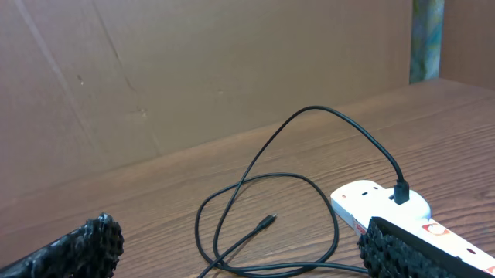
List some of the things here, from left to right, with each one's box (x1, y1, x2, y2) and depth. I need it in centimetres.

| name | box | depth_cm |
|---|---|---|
| black cable | [198, 214, 276, 278] | 33.9 |
| white power strip | [331, 180, 495, 276] | 29.9 |

